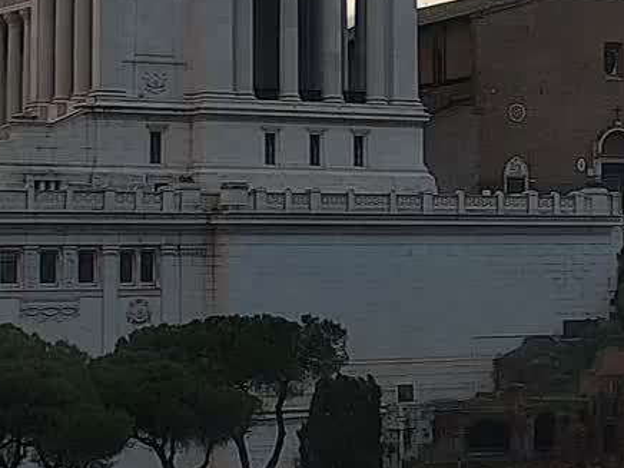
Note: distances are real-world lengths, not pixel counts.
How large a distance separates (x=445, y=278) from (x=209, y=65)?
38.1 feet

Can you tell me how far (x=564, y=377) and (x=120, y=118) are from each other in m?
18.2

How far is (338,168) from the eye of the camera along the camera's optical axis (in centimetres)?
7711

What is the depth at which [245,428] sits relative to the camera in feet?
180

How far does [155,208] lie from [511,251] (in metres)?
14.5

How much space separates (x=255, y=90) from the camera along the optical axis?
7856 cm

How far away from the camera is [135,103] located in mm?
74127

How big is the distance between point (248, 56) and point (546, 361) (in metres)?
15.6

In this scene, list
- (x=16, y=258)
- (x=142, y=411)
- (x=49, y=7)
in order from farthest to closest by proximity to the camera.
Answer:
(x=49, y=7), (x=16, y=258), (x=142, y=411)

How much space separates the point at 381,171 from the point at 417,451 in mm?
12878

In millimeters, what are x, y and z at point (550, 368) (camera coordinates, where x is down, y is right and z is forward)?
(4704, 8352, 72582)

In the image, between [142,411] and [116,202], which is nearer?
[142,411]

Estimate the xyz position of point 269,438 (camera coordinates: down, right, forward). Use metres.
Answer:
(6.74, -1.39, 68.36)

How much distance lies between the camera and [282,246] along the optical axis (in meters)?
71.2

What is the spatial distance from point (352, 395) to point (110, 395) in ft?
20.2

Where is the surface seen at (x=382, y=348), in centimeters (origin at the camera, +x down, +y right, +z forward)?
(402, 249, 7276)

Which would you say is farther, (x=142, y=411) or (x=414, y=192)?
(x=414, y=192)

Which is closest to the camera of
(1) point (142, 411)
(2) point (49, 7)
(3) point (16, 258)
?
(1) point (142, 411)

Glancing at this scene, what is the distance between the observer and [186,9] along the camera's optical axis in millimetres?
75832

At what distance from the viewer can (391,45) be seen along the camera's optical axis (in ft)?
259

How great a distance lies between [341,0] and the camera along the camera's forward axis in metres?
77.6

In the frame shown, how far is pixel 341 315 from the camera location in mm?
72060

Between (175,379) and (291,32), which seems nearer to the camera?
(175,379)
